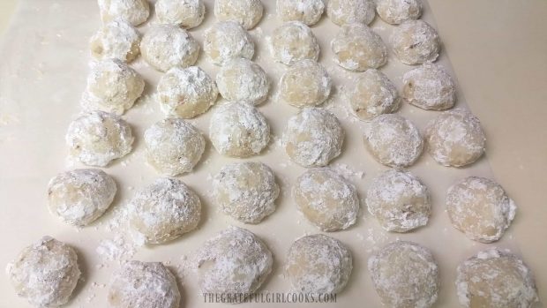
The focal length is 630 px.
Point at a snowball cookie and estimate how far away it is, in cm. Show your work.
Location: (233, 263)
Opposite edges: (198, 276), (269, 250)
Span in pixels = √((269 − 198)² + (276 − 250)²) = 76 px
Physical span ≈ 3.7 cm
Depth = focal length × physical span ÷ span in pixels = 630 × 3.7 ÷ 76 = 30.7 cm
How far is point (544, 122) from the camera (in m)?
0.374
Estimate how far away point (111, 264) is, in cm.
31.7
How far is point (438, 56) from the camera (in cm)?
40.2
